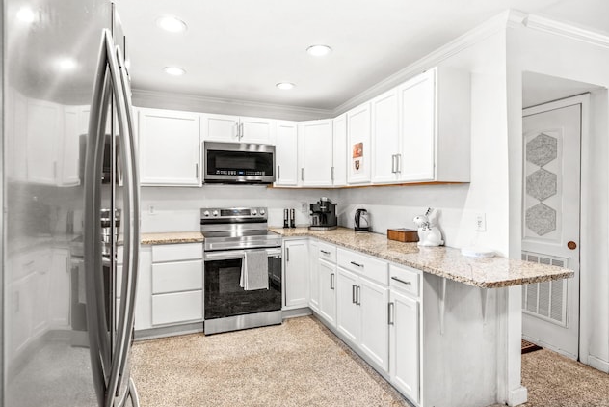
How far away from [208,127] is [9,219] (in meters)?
3.33

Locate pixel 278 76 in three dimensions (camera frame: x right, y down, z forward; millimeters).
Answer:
(-248, -1231, 3227)

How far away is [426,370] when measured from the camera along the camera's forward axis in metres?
1.91

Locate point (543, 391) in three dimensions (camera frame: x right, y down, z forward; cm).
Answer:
(161, 126, 223)

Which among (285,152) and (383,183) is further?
(285,152)

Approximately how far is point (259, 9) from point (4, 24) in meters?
1.99

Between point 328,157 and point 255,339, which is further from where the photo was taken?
point 328,157

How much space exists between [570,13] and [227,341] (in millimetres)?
3562

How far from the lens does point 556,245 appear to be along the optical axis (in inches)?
108

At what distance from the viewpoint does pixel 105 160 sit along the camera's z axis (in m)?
0.77

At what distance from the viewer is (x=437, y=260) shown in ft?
6.59

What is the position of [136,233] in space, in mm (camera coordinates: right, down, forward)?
(-428, 77, 847)

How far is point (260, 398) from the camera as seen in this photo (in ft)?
7.09

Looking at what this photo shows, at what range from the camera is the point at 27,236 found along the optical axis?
1.46ft

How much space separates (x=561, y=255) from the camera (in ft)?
8.92

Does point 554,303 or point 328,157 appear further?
point 328,157

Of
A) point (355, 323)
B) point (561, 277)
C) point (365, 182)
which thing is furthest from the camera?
point (365, 182)

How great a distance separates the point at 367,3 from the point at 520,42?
1053 mm

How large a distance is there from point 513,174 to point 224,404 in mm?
2341

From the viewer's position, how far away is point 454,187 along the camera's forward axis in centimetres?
252

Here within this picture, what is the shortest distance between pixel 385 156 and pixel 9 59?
268 centimetres

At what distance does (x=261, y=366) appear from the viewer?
8.38 feet

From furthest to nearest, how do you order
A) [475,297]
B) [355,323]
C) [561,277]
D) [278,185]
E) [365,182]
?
[278,185] → [365,182] → [355,323] → [475,297] → [561,277]
